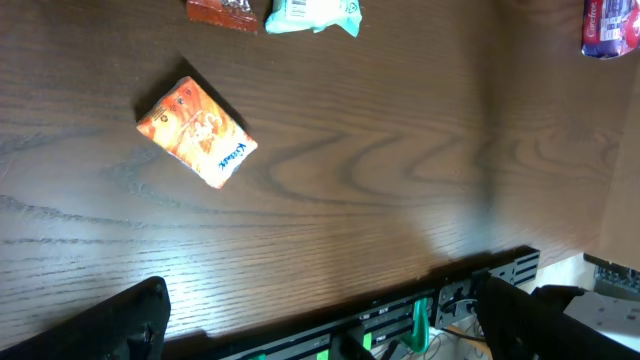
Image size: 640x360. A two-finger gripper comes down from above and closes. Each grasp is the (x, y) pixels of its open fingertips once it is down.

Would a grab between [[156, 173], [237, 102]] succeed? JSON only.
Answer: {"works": true}

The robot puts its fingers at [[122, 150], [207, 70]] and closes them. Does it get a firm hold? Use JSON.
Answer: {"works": true}

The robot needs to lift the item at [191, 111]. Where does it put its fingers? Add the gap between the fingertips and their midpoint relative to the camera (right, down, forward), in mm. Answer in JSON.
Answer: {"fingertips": [[165, 167], [225, 102]], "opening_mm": 71, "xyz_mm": [-101, -38, 260]}

